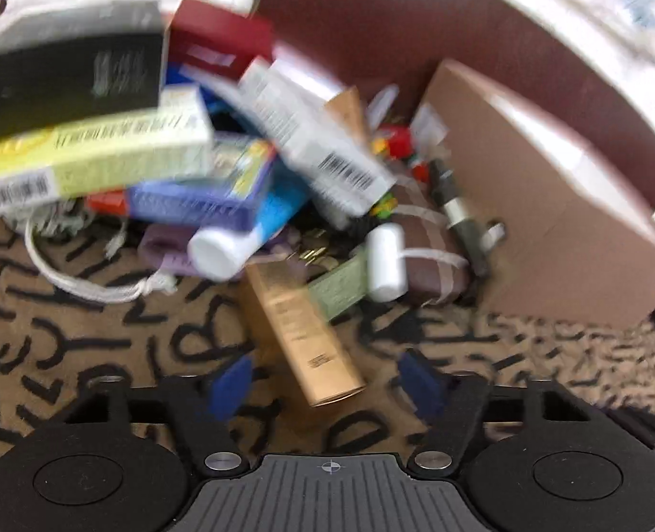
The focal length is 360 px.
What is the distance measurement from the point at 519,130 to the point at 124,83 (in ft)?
0.839

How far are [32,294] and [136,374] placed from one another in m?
0.078

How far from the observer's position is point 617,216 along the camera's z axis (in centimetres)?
18.4

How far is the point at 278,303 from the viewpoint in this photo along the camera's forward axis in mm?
165

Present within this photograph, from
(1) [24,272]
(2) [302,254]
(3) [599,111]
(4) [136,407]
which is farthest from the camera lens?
(3) [599,111]

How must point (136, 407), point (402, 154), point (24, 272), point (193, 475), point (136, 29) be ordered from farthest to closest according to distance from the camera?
1. point (402, 154)
2. point (24, 272)
3. point (136, 29)
4. point (136, 407)
5. point (193, 475)

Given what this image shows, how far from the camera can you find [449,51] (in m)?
0.347

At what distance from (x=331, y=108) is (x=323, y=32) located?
0.145 m

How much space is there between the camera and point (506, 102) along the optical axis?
38.1cm

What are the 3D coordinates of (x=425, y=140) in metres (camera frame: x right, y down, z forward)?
(0.107, -0.138, 0.366)

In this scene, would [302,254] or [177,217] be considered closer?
[177,217]

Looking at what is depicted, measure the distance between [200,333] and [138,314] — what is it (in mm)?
35

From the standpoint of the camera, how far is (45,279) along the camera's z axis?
0.499ft

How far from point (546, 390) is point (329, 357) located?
0.309 ft

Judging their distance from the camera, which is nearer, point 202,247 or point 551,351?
point 202,247

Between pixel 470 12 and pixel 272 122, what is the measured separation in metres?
0.322

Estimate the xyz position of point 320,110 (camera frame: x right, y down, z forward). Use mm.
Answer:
(-5, -101, 216)

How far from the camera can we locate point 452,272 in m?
0.224

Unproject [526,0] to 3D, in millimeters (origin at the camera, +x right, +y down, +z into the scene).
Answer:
(255, -345, 311)

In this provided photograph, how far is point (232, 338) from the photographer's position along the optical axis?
17.7cm

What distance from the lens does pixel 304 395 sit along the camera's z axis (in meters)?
0.141

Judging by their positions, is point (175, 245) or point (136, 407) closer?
point (136, 407)

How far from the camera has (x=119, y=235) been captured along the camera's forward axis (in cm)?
18.3
